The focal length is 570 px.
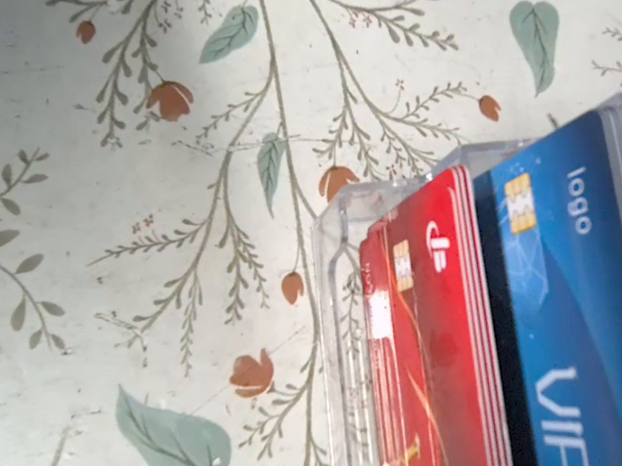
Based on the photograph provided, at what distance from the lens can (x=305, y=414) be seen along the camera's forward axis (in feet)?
0.515

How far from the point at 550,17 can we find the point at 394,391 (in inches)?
5.15

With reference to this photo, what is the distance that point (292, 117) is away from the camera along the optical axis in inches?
6.87

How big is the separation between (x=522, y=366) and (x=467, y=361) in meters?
0.015

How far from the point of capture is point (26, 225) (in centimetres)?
16.7

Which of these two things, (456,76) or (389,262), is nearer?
(389,262)

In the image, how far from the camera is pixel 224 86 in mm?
176

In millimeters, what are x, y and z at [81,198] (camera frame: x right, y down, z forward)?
(-60, -9, 168)

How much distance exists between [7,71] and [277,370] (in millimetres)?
108

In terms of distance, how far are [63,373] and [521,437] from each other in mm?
115

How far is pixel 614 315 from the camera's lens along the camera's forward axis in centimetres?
9.2

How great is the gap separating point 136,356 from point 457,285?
0.091 meters

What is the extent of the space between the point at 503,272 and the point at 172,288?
9.0 cm

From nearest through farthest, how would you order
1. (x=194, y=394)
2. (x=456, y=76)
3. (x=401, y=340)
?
(x=401, y=340) < (x=194, y=394) < (x=456, y=76)

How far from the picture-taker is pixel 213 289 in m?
0.164

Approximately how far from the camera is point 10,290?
16.3 cm

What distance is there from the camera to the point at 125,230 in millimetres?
167

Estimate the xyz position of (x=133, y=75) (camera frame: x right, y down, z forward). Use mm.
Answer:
(-49, -43, 176)

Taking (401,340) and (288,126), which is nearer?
(401,340)

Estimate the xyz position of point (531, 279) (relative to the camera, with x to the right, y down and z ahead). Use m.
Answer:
(0.046, 0.009, 0.111)

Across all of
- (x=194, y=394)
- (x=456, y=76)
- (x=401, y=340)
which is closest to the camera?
(x=401, y=340)

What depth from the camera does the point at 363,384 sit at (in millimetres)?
158
